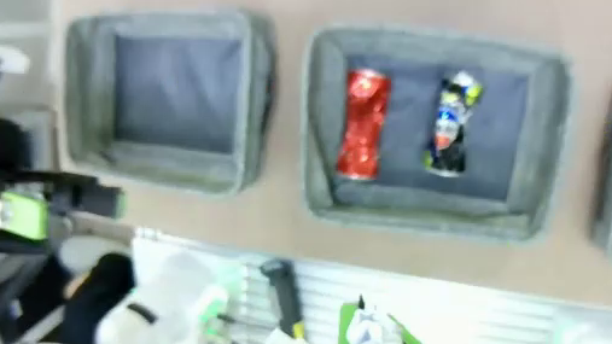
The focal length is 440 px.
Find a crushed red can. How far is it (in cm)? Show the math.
Location: (367, 87)
Edge pixels: (357, 177), (370, 71)
Size in the image = sqrt((370 - 357)^2 + (177 - 71)^2) = 107 px
True size ≈ 12.1 cm
Depth = focal length * true size / size in the image = 440 * 12.1 / 107 = 49.8 cm
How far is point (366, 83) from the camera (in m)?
0.466
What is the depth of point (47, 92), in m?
1.543
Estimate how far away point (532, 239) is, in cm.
47.3
